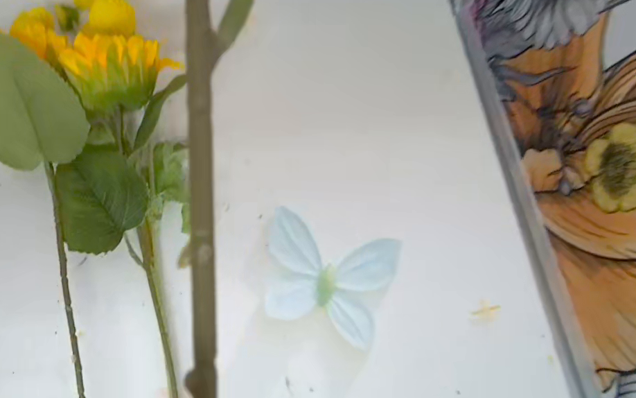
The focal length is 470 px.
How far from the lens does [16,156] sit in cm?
30.3

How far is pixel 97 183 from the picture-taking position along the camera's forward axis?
308mm

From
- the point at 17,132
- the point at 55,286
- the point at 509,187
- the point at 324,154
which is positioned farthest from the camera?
the point at 509,187

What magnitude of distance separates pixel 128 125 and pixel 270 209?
137 millimetres

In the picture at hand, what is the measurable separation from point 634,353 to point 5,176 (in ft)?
1.684

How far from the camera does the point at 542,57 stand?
48.7 cm

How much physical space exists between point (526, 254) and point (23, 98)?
0.421m

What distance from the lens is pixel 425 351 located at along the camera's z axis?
1.280 feet

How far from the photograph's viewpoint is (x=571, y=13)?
454mm

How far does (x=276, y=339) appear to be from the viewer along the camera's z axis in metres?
0.358

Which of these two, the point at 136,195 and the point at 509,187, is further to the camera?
the point at 509,187

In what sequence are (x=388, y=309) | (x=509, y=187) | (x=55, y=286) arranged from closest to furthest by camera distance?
1. (x=55, y=286)
2. (x=388, y=309)
3. (x=509, y=187)

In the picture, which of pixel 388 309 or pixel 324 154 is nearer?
pixel 388 309

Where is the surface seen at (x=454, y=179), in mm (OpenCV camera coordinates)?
(112, -16, 452)

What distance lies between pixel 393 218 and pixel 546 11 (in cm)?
22.6

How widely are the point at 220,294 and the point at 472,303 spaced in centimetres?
20.2

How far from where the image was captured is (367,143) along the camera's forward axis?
0.440 metres

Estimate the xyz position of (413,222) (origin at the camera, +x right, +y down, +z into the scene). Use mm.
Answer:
(74, 19, 425)

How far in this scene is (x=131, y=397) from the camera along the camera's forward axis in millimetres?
314

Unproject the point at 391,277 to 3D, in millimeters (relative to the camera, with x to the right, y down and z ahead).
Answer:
(54, 59, 403)

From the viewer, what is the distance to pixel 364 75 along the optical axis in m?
0.463

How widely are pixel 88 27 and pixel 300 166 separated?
8.34 inches

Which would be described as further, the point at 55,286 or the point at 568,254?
the point at 568,254
